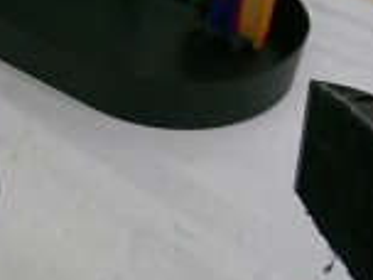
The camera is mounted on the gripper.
> Point (x=234, y=261) and point (x=111, y=82): which one is nearer to the camera?
point (x=234, y=261)
> Tell me the distance between the camera and point (x=8, y=37). In inches, please.
11.4
> Would you say point (x=52, y=160) sits under 4.1 in away from the camera? Reply YES or NO.
NO
> What's the camera depth reading for point (x=288, y=193), in inches?
10.0
